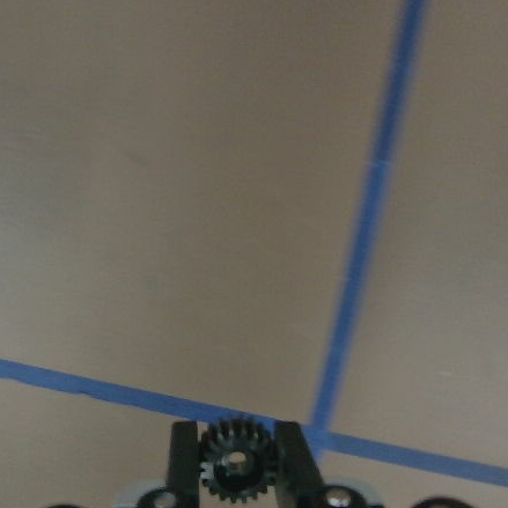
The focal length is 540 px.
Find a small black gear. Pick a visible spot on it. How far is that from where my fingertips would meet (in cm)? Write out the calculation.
Where the fingertips would meet: pixel (235, 455), depth: about 16.0 cm
Small black gear: pixel (237, 453), depth: about 14.0 cm
Ahead = object depth - fingertip depth = 14.0 - 16.0 = -2.0 cm
Right of the fingertips: about -0.1 cm
Down from the fingertips: about -0.8 cm
Straight-line distance = sqrt(ahead^2 + right^2 + down^2) = sqrt((-2.0)^2 + (-0.1)^2 + (-0.8)^2) = 2.2 cm
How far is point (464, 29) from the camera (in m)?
0.233
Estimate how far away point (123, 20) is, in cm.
23.6
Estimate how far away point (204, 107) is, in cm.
24.2
